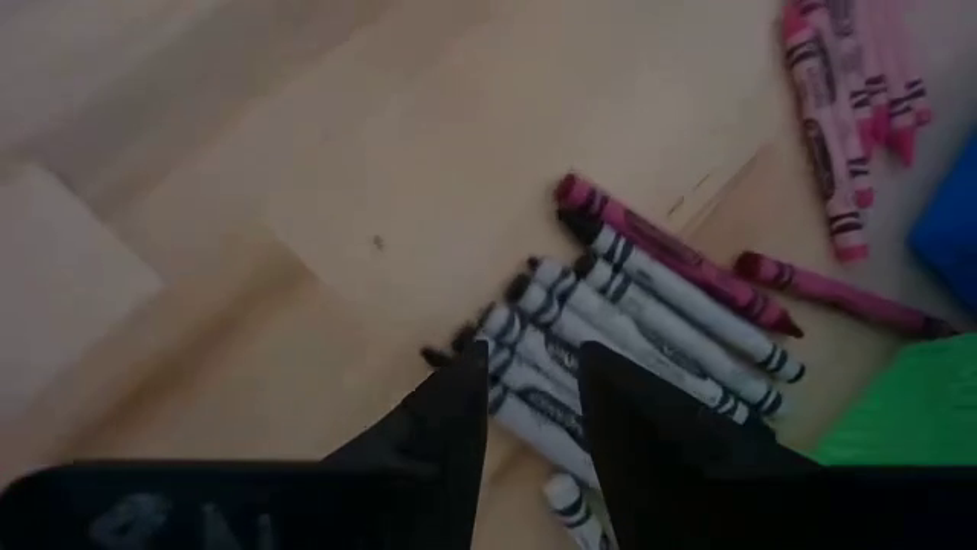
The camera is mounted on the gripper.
[request] Exercise: find the lateral displacement from the fingertips to the grey crayon at x=660, y=321. Answer in mm.
[reply] 38 millimetres to the right.
